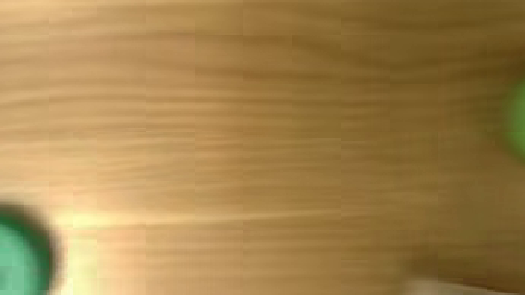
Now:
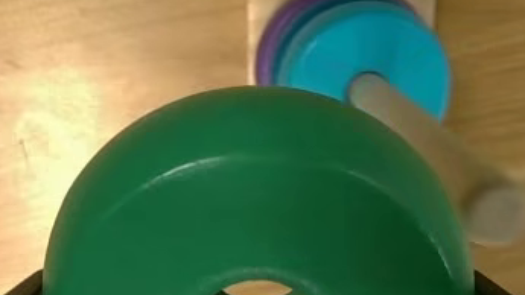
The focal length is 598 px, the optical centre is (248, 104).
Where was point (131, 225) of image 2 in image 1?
moved
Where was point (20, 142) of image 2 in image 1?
out of view
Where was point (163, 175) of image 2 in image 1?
moved
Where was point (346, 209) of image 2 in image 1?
moved
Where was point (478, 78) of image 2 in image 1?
out of view
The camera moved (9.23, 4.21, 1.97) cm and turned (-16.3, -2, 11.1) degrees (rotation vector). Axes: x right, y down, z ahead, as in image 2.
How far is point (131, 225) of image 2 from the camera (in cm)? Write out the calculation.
In image 1: it moved, so can't triangulate
Depth by eye ≈ 7.5 cm
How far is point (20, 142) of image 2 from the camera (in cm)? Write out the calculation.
In image 1: out of view, so can't triangulate
Depth by eye ≈ 29.4 cm
